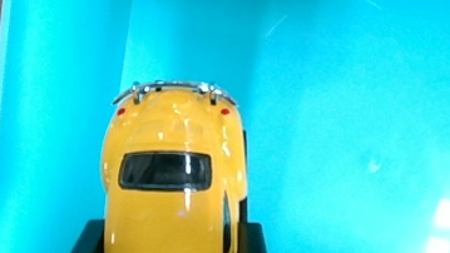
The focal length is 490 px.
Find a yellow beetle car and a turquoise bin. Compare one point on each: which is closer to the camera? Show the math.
Yellow beetle car: at (173, 147), depth ~ 14.0 cm
Turquoise bin: at (396, 10), depth ~ 24.7 cm
Depths: 14.0 < 24.7
Closer: yellow beetle car
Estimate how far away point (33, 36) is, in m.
0.214
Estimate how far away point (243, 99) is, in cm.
27.5
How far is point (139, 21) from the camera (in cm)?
28.9
